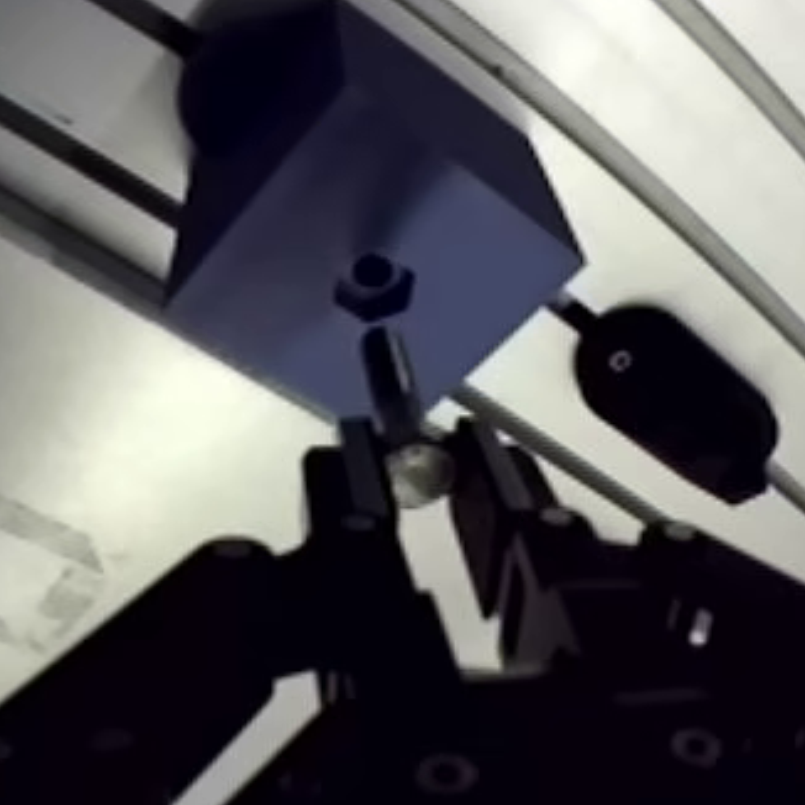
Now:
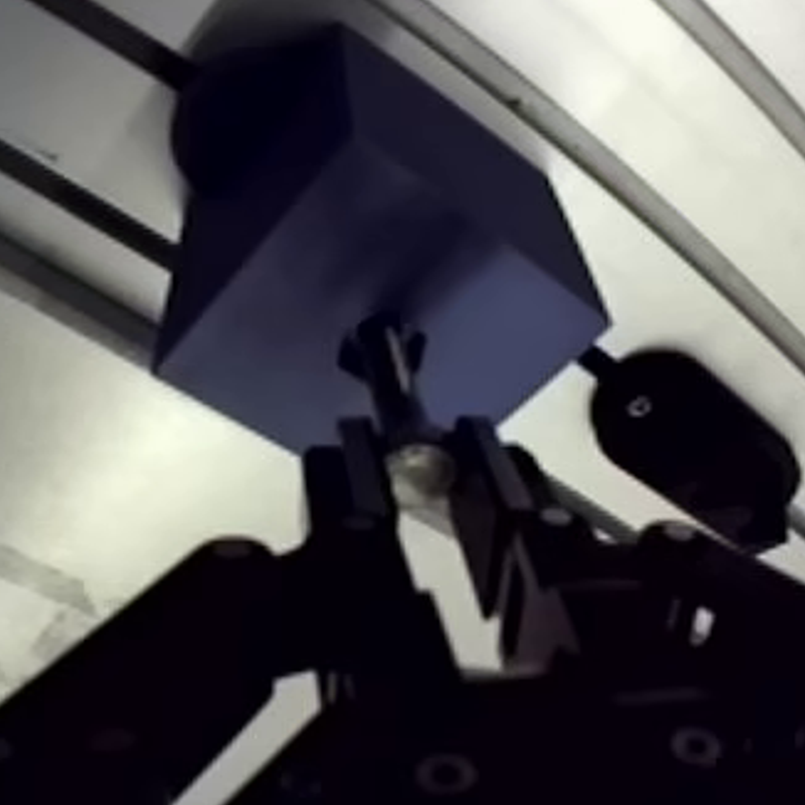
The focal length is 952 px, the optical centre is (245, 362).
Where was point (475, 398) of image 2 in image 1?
[459, 339]
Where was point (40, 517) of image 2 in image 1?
[50, 471]
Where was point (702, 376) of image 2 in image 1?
[681, 332]
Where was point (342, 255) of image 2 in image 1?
[337, 196]
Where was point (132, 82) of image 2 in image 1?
[141, 50]
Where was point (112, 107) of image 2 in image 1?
[122, 74]
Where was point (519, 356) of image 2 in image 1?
[501, 293]
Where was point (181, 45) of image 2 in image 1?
[187, 16]
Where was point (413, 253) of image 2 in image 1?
[402, 194]
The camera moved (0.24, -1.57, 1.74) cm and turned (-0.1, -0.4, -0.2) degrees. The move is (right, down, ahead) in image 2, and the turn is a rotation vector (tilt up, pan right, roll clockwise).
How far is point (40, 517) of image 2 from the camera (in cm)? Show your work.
Same point in image 1: (50, 471)
Lens distortion: small
With the camera's turn undone = (50, 471) rotated by (0.1, 0.4, 0.2) degrees = (57, 468)
Parallax in y = 468 - 517 = -49 px
Pixels from centre = 468 - 362 = 106 px
Depth = (focal length · move down - pixels from centre · move ahead) / parallax = (952 · (-1.57) - 106 · 1.74) / (-49) = (-1494.64 - 184.44) / (-49) = -1679.08 / (-49) = 34.3 cm
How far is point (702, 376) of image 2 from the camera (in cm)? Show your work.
Same point in image 1: (681, 332)
Lens distortion: too large to triangulate
Depth by eye ≈ 28.7 cm
